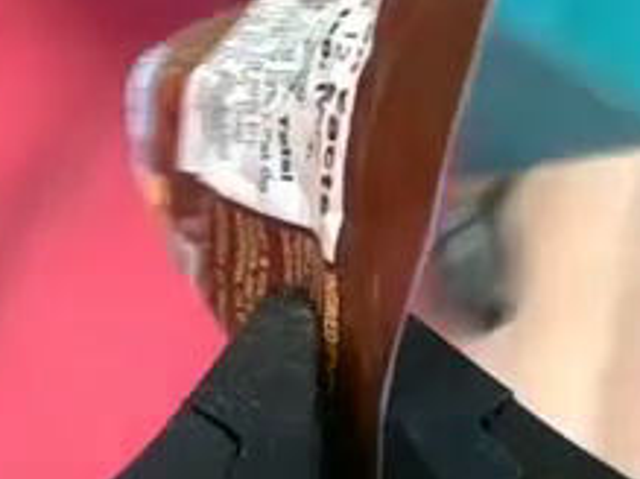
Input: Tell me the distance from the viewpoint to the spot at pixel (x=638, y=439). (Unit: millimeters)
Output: 410 millimeters
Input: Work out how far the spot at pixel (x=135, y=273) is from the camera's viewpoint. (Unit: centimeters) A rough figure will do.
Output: 32 centimeters
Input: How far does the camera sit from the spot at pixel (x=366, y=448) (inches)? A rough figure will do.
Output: 3 inches
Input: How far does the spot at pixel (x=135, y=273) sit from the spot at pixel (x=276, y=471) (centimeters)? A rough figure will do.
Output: 26 centimeters
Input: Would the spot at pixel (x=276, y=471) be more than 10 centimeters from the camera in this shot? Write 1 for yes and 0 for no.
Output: 0
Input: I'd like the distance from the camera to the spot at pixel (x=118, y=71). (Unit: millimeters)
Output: 324 millimeters
